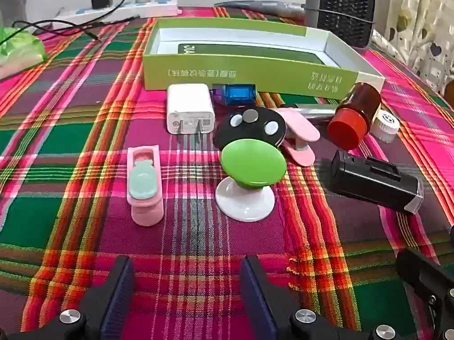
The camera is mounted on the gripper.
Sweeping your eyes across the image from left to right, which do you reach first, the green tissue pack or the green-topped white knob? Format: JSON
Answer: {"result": "the green tissue pack"}
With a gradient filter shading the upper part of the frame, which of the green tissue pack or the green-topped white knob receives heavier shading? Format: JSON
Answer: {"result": "the green tissue pack"}
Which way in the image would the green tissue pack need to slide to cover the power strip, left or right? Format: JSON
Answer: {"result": "right"}
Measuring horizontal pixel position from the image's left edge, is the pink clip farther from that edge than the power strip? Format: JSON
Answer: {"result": "yes"}
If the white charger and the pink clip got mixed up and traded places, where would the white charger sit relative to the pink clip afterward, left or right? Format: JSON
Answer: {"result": "right"}
